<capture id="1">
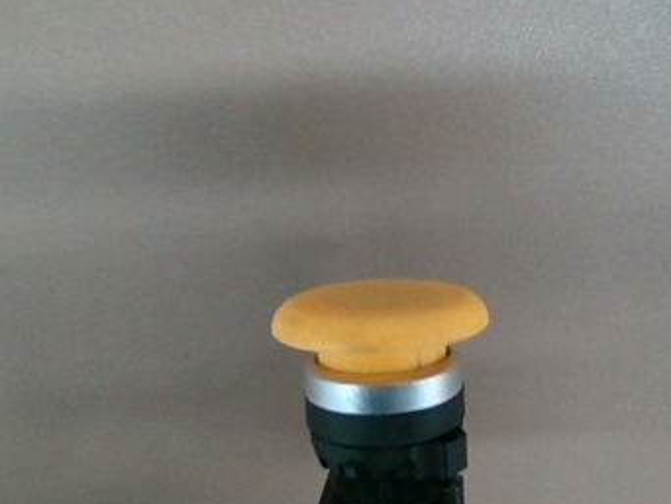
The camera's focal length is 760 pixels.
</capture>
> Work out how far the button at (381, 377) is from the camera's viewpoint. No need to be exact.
128 millimetres
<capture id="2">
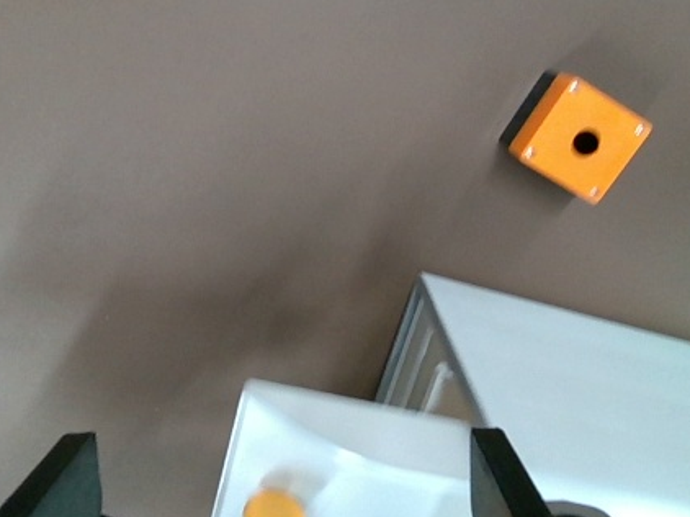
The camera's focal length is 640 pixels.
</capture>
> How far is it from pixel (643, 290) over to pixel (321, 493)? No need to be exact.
384 millimetres
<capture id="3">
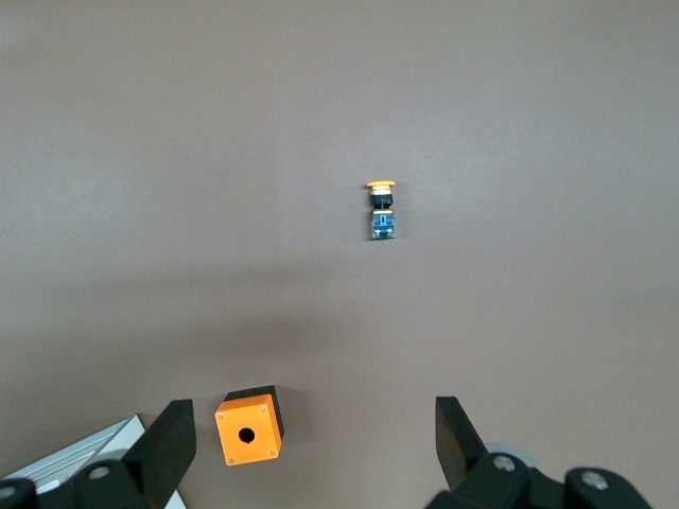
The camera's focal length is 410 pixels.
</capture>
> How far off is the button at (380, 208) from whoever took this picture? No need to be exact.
544 millimetres
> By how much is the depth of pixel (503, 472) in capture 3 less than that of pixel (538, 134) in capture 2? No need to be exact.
384 millimetres
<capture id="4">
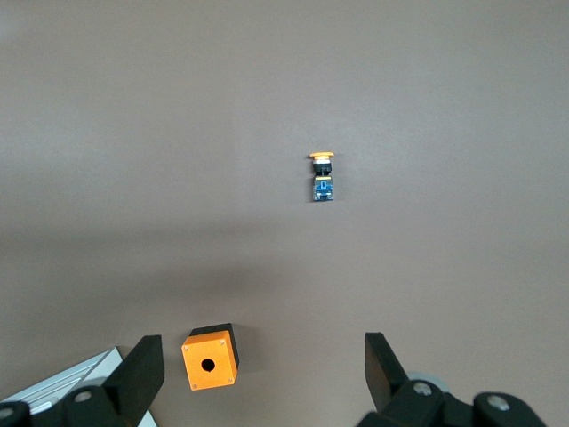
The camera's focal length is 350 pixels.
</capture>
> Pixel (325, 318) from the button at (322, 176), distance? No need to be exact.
245 millimetres
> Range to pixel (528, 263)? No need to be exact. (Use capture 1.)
237 millimetres
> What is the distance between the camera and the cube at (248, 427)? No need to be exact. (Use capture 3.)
546 millimetres
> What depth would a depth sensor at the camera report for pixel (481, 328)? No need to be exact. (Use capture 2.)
502 millimetres
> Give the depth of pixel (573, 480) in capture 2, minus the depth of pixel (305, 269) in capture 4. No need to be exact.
-246 millimetres
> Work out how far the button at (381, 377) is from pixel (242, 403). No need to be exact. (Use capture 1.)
148 millimetres
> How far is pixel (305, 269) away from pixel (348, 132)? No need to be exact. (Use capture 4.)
238 millimetres
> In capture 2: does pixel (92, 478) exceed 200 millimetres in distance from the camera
no
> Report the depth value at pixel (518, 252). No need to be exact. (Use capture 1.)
237 millimetres
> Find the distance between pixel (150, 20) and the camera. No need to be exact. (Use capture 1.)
243 millimetres
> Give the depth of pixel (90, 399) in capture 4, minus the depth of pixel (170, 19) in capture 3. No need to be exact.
-442 millimetres
